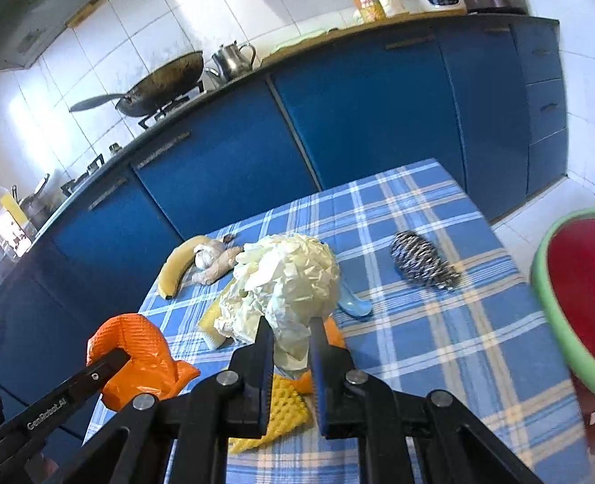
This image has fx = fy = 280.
Estimate the camera's range to pixel (328, 405). Use cm.
about 6.6 centimetres
What's the camera's distance to pixel (281, 34), in cm?
about 86.2 centimetres
How far does the camera sit from pixel (333, 478), in cm?
about 14.1 centimetres
Pixel (393, 184) vs pixel (458, 376): is the first one farther from the camera? Reply YES or NO.
YES
What's the camera depth reading for pixel (186, 167), in cm?
about 59.7 centimetres
What's the camera's distance to pixel (354, 482), in cm?
about 13.3 centimetres
